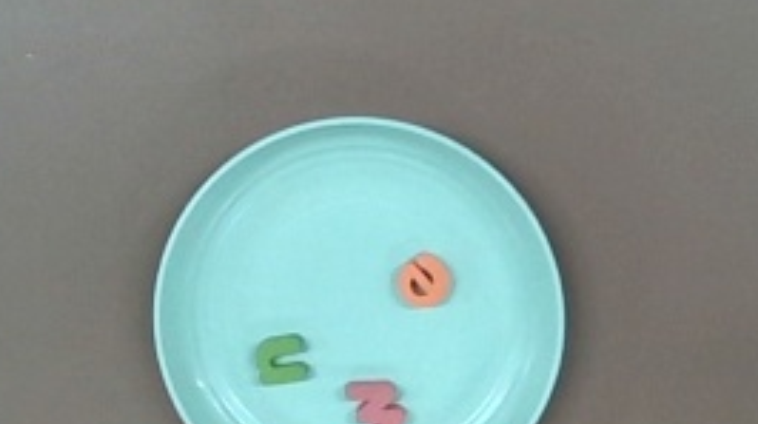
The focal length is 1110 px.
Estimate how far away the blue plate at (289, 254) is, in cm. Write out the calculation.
True span: about 19.9 cm
Opposite edges: (155, 318), (562, 318)
Span in pixels = 562 - 155 = 407 px
Depth = focal length * true span / span in pixels = 1110 * 19.9 / 407 = 54.3 cm
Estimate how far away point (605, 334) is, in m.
0.558
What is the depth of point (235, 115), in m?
0.544
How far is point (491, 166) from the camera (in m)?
0.518
